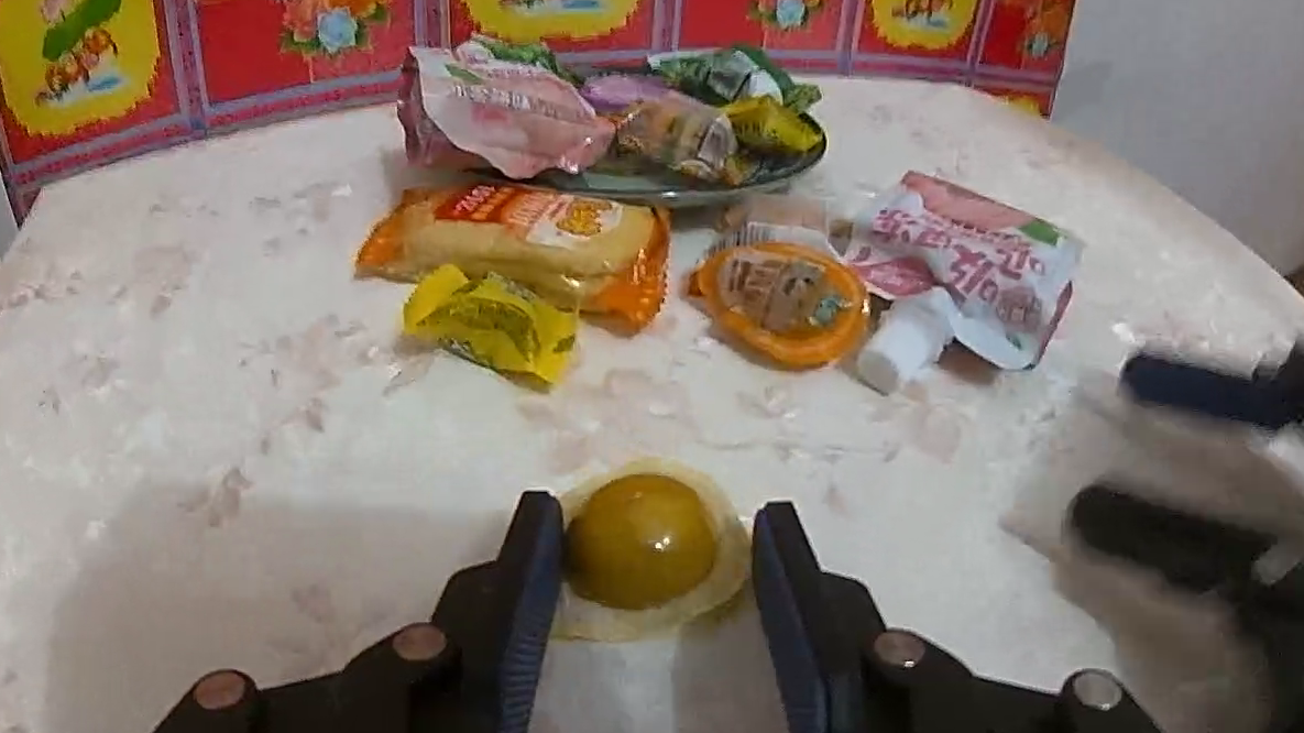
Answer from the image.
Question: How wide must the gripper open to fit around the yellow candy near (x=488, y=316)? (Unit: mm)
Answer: approx. 23 millimeters

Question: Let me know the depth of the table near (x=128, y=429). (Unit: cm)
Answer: approx. 13.8 centimeters

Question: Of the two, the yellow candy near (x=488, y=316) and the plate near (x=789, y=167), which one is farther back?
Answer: the plate

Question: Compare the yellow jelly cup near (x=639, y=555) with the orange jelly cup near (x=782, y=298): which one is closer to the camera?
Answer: the yellow jelly cup

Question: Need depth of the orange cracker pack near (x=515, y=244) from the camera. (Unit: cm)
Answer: approx. 18.2 centimeters

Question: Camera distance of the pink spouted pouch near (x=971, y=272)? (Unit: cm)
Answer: approx. 17.6 centimeters

